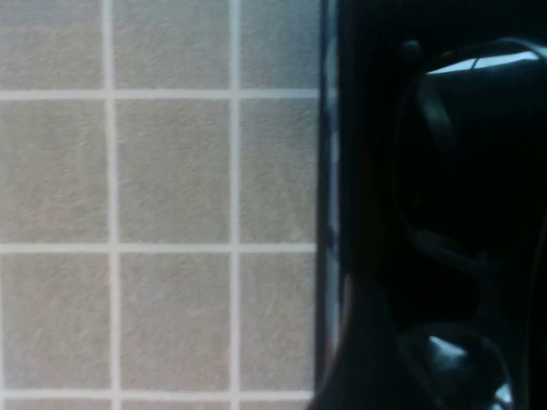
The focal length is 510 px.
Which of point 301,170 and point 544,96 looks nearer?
point 544,96

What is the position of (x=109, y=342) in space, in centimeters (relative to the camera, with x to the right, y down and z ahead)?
(-5.0, 4.3, 16.6)

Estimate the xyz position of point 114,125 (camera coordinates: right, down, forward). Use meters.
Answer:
(-0.047, -0.026, 0.161)

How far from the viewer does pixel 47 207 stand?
164 millimetres

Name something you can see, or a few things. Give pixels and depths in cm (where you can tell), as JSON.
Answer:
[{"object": "case wall", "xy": [329, 214], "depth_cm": 16.0}, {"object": "dark lenses", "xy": [466, 171]}]

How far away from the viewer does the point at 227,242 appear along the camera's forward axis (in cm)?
16.2

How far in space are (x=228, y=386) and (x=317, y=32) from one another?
11.4 cm

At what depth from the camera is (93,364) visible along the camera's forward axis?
16.7 cm

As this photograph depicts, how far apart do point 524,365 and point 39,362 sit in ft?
0.470

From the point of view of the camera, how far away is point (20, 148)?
0.534 feet

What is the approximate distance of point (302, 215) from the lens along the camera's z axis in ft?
0.528

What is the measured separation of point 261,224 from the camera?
162 mm

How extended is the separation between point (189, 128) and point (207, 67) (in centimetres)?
1.9

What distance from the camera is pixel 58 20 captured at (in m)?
0.159

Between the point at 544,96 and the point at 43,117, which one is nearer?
the point at 544,96

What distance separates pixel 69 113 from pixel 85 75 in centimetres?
1.3

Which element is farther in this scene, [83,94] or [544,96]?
[83,94]

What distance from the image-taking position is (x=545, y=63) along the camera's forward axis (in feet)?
0.422
